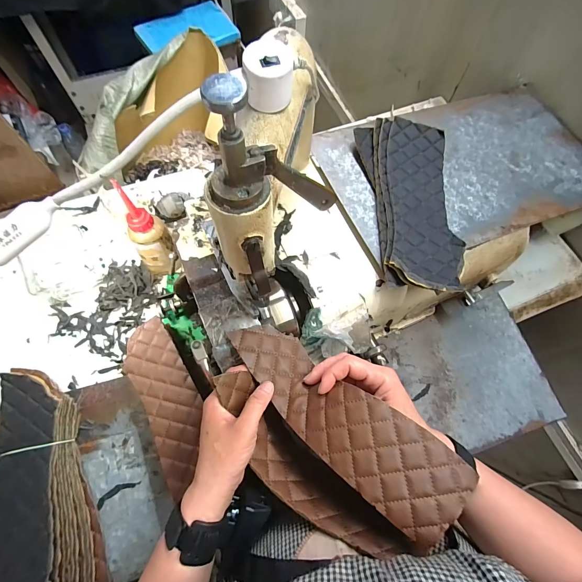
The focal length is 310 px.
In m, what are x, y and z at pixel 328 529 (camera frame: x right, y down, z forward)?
(0.035, 0.220, 0.269)

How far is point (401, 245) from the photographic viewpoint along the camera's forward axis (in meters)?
0.37

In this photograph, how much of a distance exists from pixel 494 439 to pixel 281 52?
53.8 centimetres

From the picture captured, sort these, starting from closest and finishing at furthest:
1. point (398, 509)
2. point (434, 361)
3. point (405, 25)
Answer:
point (398, 509) → point (434, 361) → point (405, 25)

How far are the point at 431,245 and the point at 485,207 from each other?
13.3 centimetres

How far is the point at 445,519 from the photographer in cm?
24.1

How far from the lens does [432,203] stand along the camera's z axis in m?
0.41

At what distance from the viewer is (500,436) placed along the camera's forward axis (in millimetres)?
439

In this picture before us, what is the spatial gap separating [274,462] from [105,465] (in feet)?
0.84

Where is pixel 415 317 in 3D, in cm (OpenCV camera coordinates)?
(20.1, 4.6, 49.6)

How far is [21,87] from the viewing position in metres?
1.40

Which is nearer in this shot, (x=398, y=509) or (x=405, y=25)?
(x=398, y=509)

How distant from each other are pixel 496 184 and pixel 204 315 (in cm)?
44.5

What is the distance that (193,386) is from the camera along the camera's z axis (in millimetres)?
401

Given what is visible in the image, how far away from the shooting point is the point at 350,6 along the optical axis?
920 mm

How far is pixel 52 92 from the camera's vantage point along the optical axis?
5.479 feet

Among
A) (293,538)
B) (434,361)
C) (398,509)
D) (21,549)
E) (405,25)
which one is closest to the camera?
(398,509)

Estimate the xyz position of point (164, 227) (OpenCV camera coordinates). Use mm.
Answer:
(-190, -91, 469)

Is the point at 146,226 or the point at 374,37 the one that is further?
the point at 374,37

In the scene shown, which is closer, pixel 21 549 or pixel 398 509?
pixel 398 509

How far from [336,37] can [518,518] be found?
1.25m

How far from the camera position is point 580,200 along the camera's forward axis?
0.45 m

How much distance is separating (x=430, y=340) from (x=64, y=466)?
541mm
